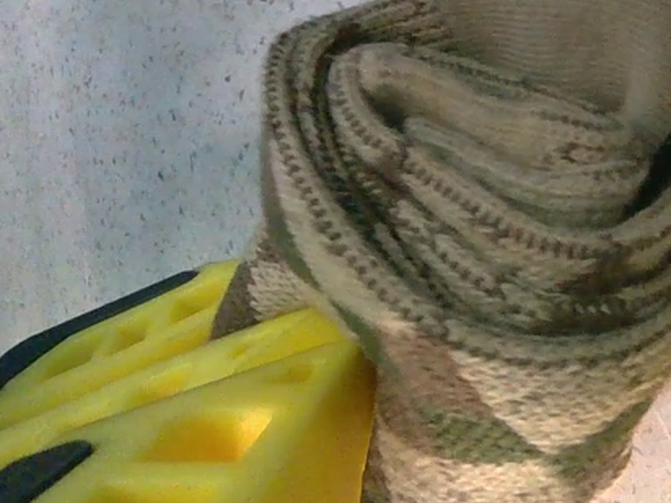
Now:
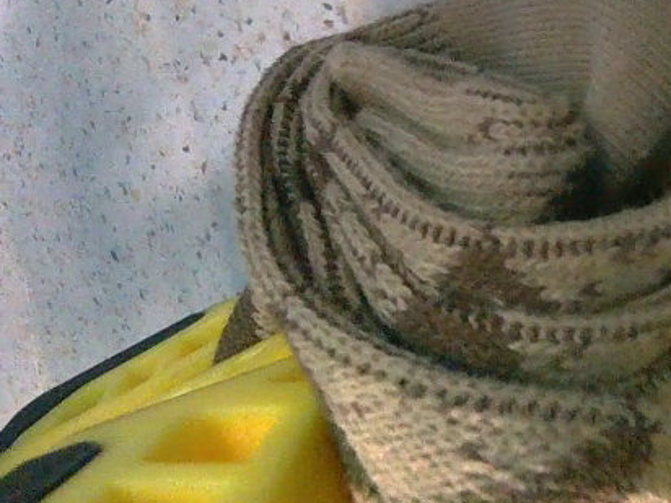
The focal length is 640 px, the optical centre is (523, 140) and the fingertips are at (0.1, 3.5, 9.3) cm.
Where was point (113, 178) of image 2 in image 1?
[165, 105]
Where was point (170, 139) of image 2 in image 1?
[215, 70]
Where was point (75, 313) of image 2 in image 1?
[124, 229]
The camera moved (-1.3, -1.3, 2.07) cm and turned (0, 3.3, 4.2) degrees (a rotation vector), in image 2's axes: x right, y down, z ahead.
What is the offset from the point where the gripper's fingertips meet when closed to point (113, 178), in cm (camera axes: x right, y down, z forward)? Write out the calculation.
In image 1: (165, 105)
Lens distortion: small
With the camera's turn undone = (165, 105) rotated by (0, -3.3, -4.2) degrees = (113, 132)
Shift in y = 132 − 178 = -46 px
Pixels from centre = 132 − 140 = -8 px
Depth = (focal length × move down − pixels from centre × move ahead) / shift = (640 × (-1.3) − (-8) × 2.07) / (-46) = (-832 − (-16.56)) / (-46) = -815.44 / (-46) = 17.7 cm
Right of the camera ≈ -11.5 cm
Down from the camera ≈ 1.1 cm
Offset = (right, down, depth) − fingertips = (-11.5, 1.1, 17.7) − (0.1, 3.5, 9.3) = (-11.6, -2.4, 8.4) cm
Between the fingers? no
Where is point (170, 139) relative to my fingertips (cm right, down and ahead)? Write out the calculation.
In image 1: (215, 70)
Lens distortion: small
With the camera's turn undone = (215, 70) rotated by (0, -3.3, -4.2) degrees = (164, 93)
Shift in y = 93 − 139 = -46 px
Pixels from centre = 93 − 140 = -47 px
Depth = (focal length × move down − pixels from centre × move ahead) / shift = (640 × (-1.3) − (-47) × 2.07) / (-46) = (-832 − (-97.29)) / (-46) = -734.71 / (-46) = 16.0 cm
Right of the camera = (x − centre x) × depth / focal length = (170 − 523) × 16.0 / 640 = -8.8 cm
Down from the camera = (y − centre y) × depth / focal length = (139 − 140) × 16.0 / 640 = 0.0 cm
Offset = (right, down, depth) − fingertips = (-8.8, 0.0, 16.0) − (0.1, 3.5, 9.3) = (-8.9, -3.5, 6.7) cm
Between the fingers? no
